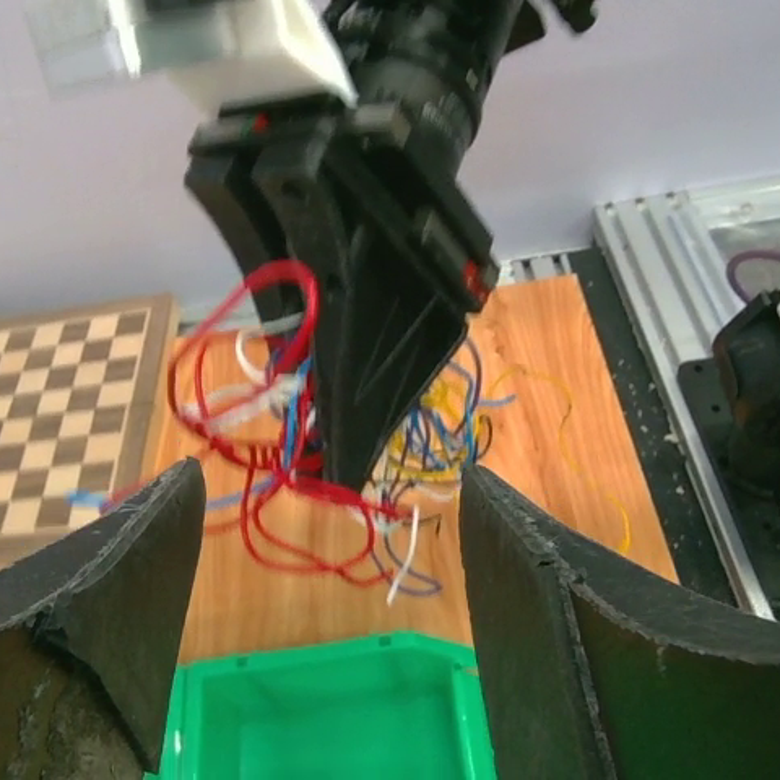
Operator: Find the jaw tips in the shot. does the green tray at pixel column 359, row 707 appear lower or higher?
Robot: Lower.
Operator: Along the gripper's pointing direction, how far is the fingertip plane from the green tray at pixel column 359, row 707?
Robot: 2.1 in.
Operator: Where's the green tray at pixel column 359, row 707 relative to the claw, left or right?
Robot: Right.
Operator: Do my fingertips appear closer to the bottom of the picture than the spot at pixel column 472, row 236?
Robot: Yes.
